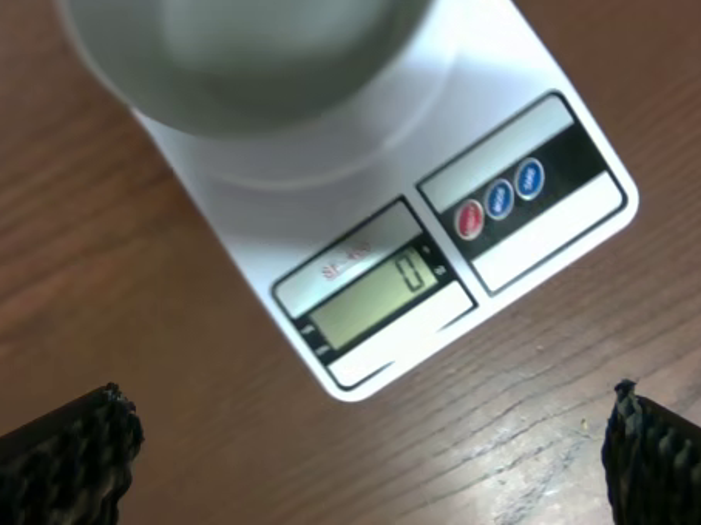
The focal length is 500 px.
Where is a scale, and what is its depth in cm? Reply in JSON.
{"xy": [423, 203], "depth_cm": 20.1}
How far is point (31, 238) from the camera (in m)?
0.239
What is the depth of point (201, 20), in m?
0.189
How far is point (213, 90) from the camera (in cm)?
18.6
